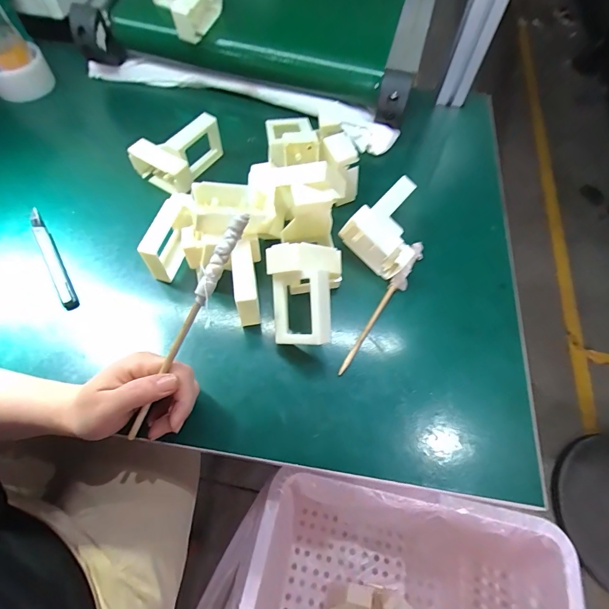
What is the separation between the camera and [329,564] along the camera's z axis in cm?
65.5

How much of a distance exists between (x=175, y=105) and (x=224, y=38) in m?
0.13

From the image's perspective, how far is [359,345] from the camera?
0.38 metres

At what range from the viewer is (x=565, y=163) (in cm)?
166.4

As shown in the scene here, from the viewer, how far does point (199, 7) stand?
47.6cm

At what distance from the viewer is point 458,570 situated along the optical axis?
642mm

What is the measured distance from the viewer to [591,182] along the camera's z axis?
156.2 centimetres

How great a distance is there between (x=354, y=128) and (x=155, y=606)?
2.056 feet

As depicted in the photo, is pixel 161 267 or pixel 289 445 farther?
pixel 161 267

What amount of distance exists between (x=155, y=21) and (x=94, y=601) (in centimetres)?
70.9

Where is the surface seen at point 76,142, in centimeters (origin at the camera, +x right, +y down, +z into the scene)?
(-35.6, -25.3, 57.0)

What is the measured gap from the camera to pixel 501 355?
1.279 ft

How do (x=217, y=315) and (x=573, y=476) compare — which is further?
(x=573, y=476)

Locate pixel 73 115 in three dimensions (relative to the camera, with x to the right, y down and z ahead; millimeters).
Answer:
(-359, -295, 570)

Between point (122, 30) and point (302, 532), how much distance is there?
2.841 ft

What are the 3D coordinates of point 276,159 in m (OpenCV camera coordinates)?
(-0.034, -0.173, 0.436)

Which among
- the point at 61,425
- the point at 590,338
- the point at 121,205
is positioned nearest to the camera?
the point at 61,425

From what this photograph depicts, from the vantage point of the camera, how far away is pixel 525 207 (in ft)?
4.54

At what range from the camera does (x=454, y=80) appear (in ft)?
1.83

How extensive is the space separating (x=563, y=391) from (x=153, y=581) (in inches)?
46.84

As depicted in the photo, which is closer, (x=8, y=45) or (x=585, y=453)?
(x=8, y=45)

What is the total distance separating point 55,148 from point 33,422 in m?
0.46

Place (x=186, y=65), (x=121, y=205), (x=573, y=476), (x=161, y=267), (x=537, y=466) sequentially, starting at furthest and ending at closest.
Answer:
(x=573, y=476) > (x=186, y=65) > (x=121, y=205) > (x=161, y=267) > (x=537, y=466)
